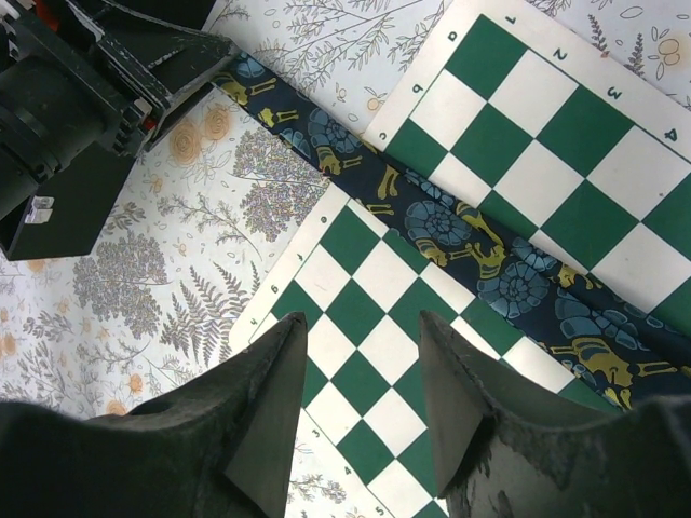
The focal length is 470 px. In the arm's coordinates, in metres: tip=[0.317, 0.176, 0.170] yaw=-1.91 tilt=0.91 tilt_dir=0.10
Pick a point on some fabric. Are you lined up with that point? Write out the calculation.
Fabric: at (631, 356)
Going straight down, the gripper lands at: (484, 276)
Error right in the image ≈ 0.078 m
Error up in the image ≈ -0.039 m
Image right, in the arm's axes = (cos(yaw), sin(yaw)) = (cos(-1.91), sin(-1.91)) = (-0.333, -0.943)
Image up, in the arm's axes = (-sin(yaw), cos(yaw)) = (0.943, -0.333)
Move = error right × image right + error up × image up = 0.078 × (-0.333, -0.943) + (-0.039) × (0.943, -0.333) = (-0.063, -0.061) m
Target = tip + move = (0.317, 0.176) + (-0.063, -0.061) = (0.254, 0.115) m
Distance to move = √((-0.063)² + (-0.061)²) = 0.088 m
Lined up (within 0.02 m)? 0.088 ≥ 0.02, so no
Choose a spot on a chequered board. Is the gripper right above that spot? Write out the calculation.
Chequered board: at (529, 124)
Going straight down, the gripper lands at: (484, 276)
Error right in the image ≈ 0.022 m
Error up in the image ≈ 0.091 m
Image right, in the arm's axes = (cos(yaw), sin(yaw)) = (cos(-1.91), sin(-1.91)) = (-0.333, -0.943)
Image up, in the arm's axes = (-sin(yaw), cos(yaw)) = (0.943, -0.333)
Move = error right × image right + error up × image up = 0.022 × (-0.333, -0.943) + 0.091 × (0.943, -0.333) = (0.078, -0.051) m
Target = tip + move = (0.317, 0.176) + (0.078, -0.051) = (0.395, 0.125) m
Distance to move = √(0.078² + (-0.051)²) = 0.093 m
Lined up (within 0.02 m)? 0.093 ≥ 0.02, so no
